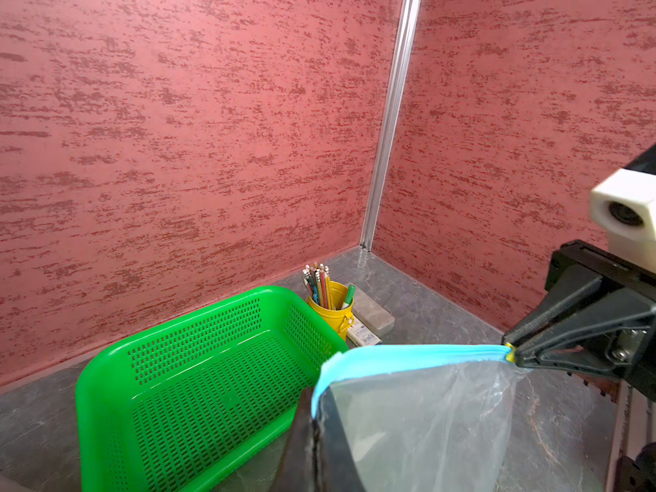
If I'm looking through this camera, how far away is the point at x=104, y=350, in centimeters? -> ~41.9 cm
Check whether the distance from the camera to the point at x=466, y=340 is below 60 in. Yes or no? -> yes
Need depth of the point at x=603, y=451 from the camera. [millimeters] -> ~507 mm
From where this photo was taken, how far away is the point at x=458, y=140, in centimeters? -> ~76.8 cm
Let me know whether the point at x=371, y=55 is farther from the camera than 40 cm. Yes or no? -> yes
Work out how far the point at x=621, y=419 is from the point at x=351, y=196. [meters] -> ~0.771 m
